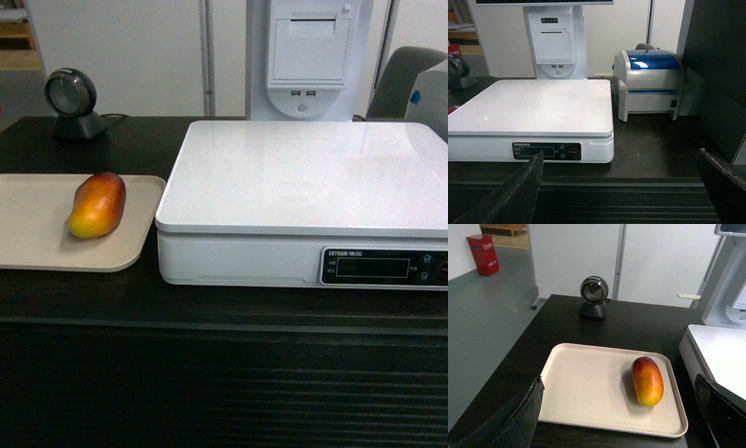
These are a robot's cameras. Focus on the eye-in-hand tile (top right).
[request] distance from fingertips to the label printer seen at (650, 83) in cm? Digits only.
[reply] 42.2
